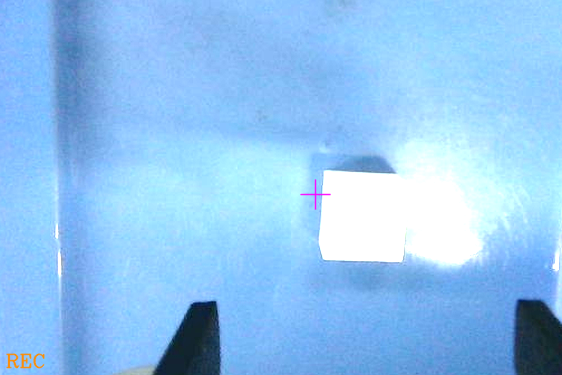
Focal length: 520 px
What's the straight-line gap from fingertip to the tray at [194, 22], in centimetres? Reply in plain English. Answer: The tray at [194, 22] is located 14.8 cm from the end effector's fingertips.
